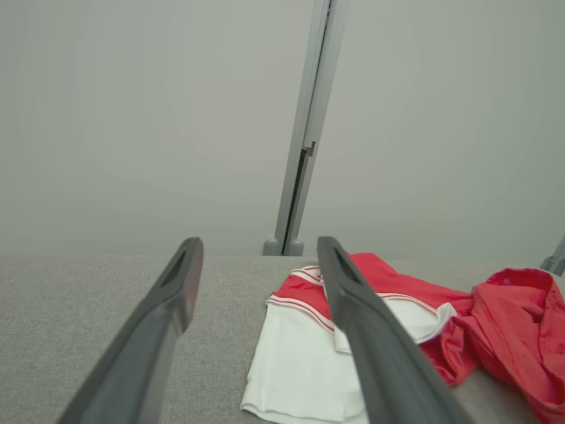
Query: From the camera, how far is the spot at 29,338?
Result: 8.8 in, roughly.
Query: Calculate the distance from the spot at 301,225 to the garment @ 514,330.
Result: About 21.0 in, straight-line.
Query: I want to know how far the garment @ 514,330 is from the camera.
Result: 11.2 in, roughly.
